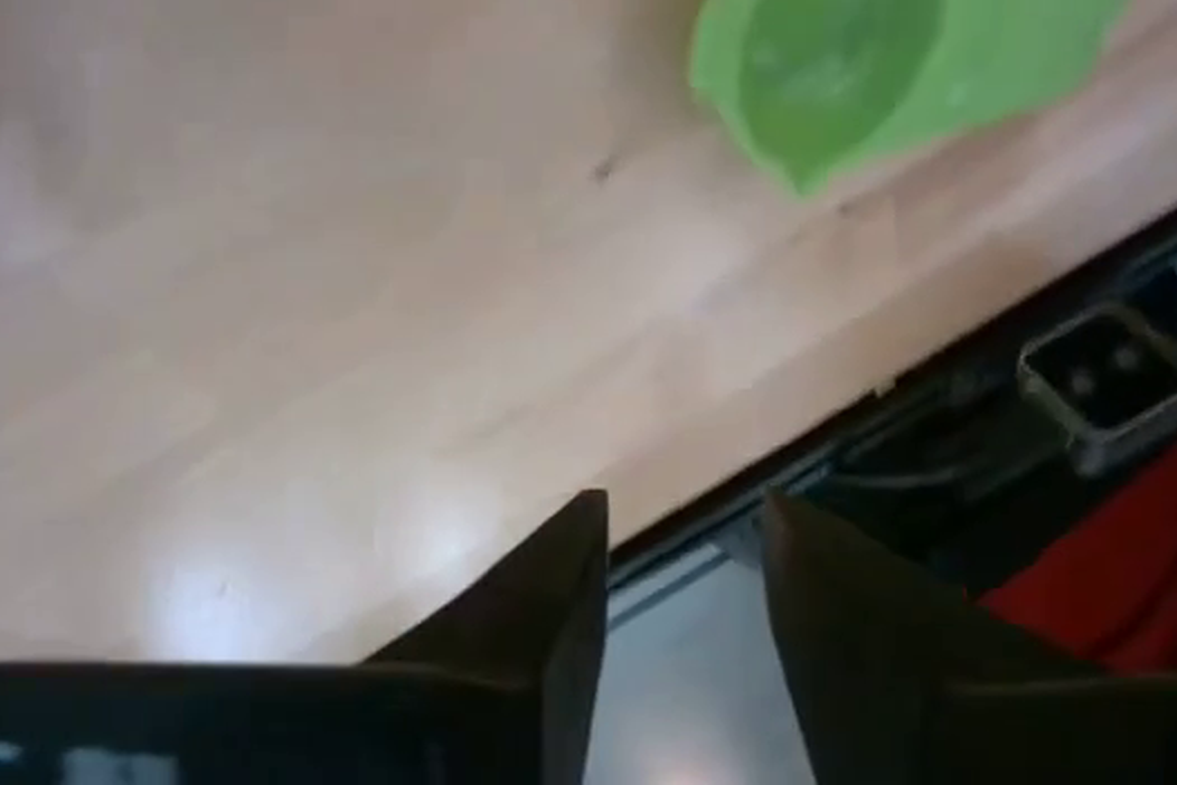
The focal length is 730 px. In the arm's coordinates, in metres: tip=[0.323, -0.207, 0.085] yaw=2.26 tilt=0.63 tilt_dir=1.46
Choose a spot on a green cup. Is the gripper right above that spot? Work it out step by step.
Green cup: at (849, 68)
Going straight down, the gripper lands at: (481, 224)
Offset right in the image ≈ 0.081 m
Offset up in the image ≈ 0.029 m
Image right, in the arm's axes = (cos(yaw), sin(yaw)) = (cos(2.26), sin(2.26)) = (-0.636, 0.772)
Image up, in the arm's axes = (-sin(yaw), cos(yaw)) = (-0.772, -0.636)
Move = offset right × image right + offset up × image up = 0.081 × (-0.636, 0.772) + 0.029 × (-0.772, -0.636) = (-0.074, 0.044) m
Goal = tip + move = (0.323, -0.207) + (-0.074, 0.044) = (0.249, -0.163) m
Distance to move = √((-0.074)² + 0.044²) = 0.086 m
Lined up (within 0.02 m)? 0.086 ≥ 0.02, so no
